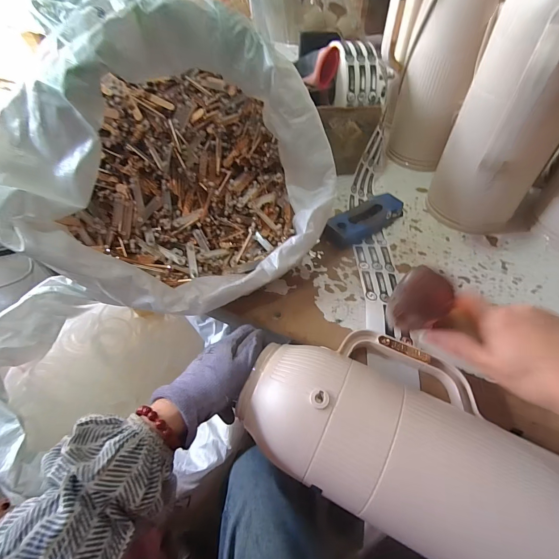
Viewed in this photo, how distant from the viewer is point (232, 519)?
0.416 m

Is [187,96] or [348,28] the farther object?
[348,28]

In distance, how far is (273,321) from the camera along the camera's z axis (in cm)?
41.2

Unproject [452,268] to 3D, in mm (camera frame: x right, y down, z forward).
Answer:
(253, -17, 466)

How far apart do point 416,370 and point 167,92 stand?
0.537 metres

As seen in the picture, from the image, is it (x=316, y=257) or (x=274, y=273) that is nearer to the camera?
(x=274, y=273)

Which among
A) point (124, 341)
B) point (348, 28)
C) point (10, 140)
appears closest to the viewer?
point (10, 140)

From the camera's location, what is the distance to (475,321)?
0.258 meters

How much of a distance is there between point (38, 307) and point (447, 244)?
0.646 metres

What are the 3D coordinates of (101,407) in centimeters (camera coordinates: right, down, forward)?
(-29.6, 21.3, 54.5)

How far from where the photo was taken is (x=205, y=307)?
0.389 metres

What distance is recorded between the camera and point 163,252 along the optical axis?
43.9 centimetres

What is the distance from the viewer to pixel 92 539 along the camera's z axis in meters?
0.228

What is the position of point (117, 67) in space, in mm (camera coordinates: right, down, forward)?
(-164, -215, 330)

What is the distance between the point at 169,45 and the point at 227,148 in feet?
0.536

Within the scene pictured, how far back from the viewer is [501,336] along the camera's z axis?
23.4cm

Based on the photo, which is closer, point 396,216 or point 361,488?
point 361,488

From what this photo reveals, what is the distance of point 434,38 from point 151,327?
679mm

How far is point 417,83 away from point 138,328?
2.162ft

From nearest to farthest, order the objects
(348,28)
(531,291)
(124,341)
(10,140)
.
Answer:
(10,140), (531,291), (124,341), (348,28)

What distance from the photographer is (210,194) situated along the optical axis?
0.462 m

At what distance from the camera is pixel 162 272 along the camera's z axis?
422mm

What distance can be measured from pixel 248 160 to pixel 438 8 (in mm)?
360
